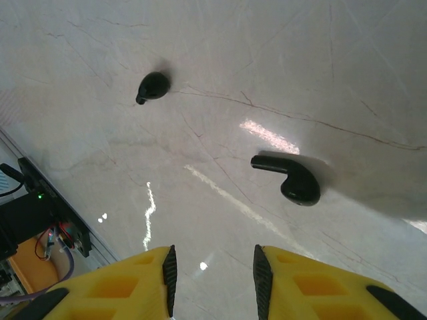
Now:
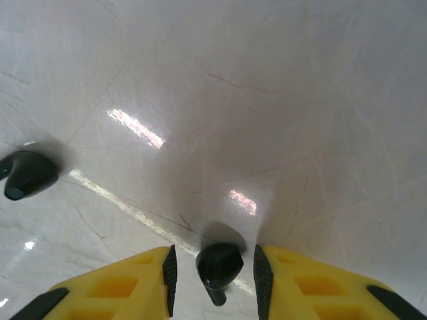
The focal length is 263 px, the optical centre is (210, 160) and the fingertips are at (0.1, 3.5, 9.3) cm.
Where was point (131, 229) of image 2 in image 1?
[214, 121]
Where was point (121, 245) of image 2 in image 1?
[210, 141]
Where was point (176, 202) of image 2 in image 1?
[237, 80]
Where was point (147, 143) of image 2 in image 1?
[210, 35]
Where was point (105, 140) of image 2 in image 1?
[189, 45]
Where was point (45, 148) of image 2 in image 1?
[161, 68]
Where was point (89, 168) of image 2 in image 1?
[183, 74]
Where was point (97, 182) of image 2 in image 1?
[190, 84]
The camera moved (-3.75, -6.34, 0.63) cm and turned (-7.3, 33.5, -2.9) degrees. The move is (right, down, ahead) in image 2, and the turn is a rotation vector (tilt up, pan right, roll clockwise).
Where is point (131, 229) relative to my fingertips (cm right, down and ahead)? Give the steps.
Same point in image 1: (214, 121)
Lens distortion: small
Corrected for the turn = (214, 121) rotated by (7.3, -33.5, 2.9) degrees = (42, 70)
Disparity in y = 70 - 229 = -159 px
Pixels from centre = 70 - 160 = -90 px
Depth = (focal length * move down - pixels from centre * move ahead) / disparity = (263 * (-6.34) - (-90) * 0.63) / (-159) = (-1667.42 - (-56.7)) / (-159) = -1610.72 / (-159) = 10.1 cm
Right of the camera = (x - centre x) * depth / focal length = (131 - 210) * 10.1 / 263 = -3.0 cm
Down from the camera = (y - centre y) * depth / focal length = (229 - 160) * 10.1 / 263 = 2.6 cm
From the fingertips = (right, down, depth) - fingertips = (-3.0, 2.6, 10.1) - (0.1, 3.5, 9.3) = (-3.1, -0.9, 0.8) cm
Between the fingers? maybe
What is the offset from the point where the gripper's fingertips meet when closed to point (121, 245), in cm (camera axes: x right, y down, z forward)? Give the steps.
Same point in image 1: (210, 141)
Lens distortion: small
Corrected for the turn = (210, 141) rotated by (7.3, -33.5, 2.9) degrees = (36, 94)
Disparity in y = 94 - 245 = -151 px
Pixels from centre = 94 - 160 = -66 px
Depth = (focal length * move down - pixels from centre * move ahead) / disparity = (263 * (-6.34) - (-66) * 0.63) / (-151) = (-1667.42 - (-41.58)) / (-151) = -1625.84 / (-151) = 10.8 cm
Right of the camera = (x - centre x) * depth / focal length = (121 - 210) * 10.8 / 263 = -3.7 cm
Down from the camera = (y - centre y) * depth / focal length = (245 - 160) * 10.8 / 263 = 3.5 cm
From the fingertips = (right, down, depth) - fingertips = (-3.7, 3.5, 10.8) - (0.1, 3.5, 9.3) = (-3.8, 0.0, 1.5) cm
Between the fingers? maybe
